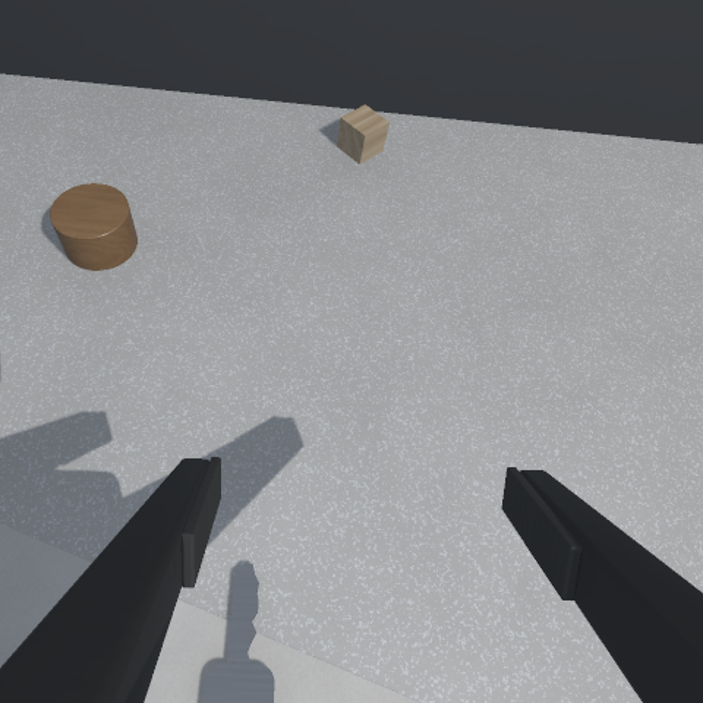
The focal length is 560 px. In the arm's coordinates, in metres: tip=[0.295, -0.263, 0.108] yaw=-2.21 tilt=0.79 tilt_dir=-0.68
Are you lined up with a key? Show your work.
Key: pixel (239, 667)
Going straight down, the gripper lands at: (323, 558)
Offset right in the image: about -0.026 m
Offset up in the image: about -0.034 m
Image right, in the arm's axes = (cos(yaw), sin(yaw)) = (cos(-2.21), sin(-2.21)) = (-0.597, -0.803)
Image up, in the arm's axes = (-sin(yaw), cos(yaw)) = (0.803, -0.597)
Move = offset right * image right + offset up * image up = -0.026 * (-0.597, -0.803) + (-0.034) * (0.803, -0.597) = (-0.012, 0.041) m
New position = tip + move = (0.295, -0.263) + (-0.012, 0.041) = (0.283, -0.222) m
Length of the move = sqrt((-0.012)^2 + 0.041^2) = 0.043 m
Lined up (within 0.02 m)? 0.043 >= 0.02, so no
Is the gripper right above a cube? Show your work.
Cube: pixel (362, 134)
Going straight down, the gripper lands at: (323, 558)
Offset right in the image: about 0.015 m
Offset up in the image: about 0.202 m
Image right, in the arm's axes = (cos(yaw), sin(yaw)) = (cos(-2.21), sin(-2.21)) = (-0.597, -0.803)
Image up, in the arm's axes = (-sin(yaw), cos(yaw)) = (0.803, -0.597)
Move = offset right * image right + offset up * image up = 0.015 * (-0.597, -0.803) + 0.202 * (0.803, -0.597) = (0.153, -0.133) m
New position = tip + move = (0.295, -0.263) + (0.153, -0.133) = (0.448, -0.396) m
Length of the move = sqrt(0.153^2 + (-0.133)^2) = 0.203 m
Lined up (within 0.02 m)? 0.203 >= 0.02, so no
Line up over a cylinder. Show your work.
Cylinder: pixel (94, 226)
Going straight down, the gripper lands at: (323, 558)
Offset right in the image: about -0.100 m
Offset up in the image: about 0.125 m
Image right, in the arm's axes = (cos(yaw), sin(yaw)) = (cos(-2.21), sin(-2.21)) = (-0.597, -0.803)
Image up, in the arm's axes = (-sin(yaw), cos(yaw)) = (0.803, -0.597)
Move = offset right * image right + offset up * image up = -0.100 * (-0.597, -0.803) + 0.125 * (0.803, -0.597) = (0.160, 0.006) m
New position = tip + move = (0.295, -0.263) + (0.160, 0.006) = (0.455, -0.257) m
Length of the move = sqrt(0.160^2 + 0.006^2) = 0.160 m
Lined up already (within 0.02 m)? 0.160 >= 0.02, so no
